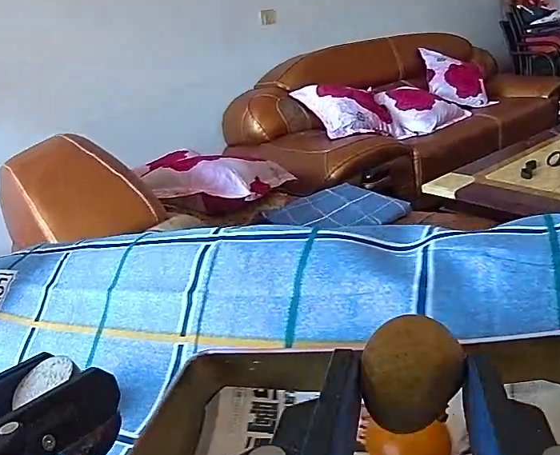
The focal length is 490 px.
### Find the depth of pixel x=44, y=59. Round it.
2.1 m

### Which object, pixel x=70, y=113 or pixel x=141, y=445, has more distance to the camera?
pixel x=70, y=113

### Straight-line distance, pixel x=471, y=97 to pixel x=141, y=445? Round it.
2.9 m

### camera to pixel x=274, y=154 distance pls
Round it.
2.2 m

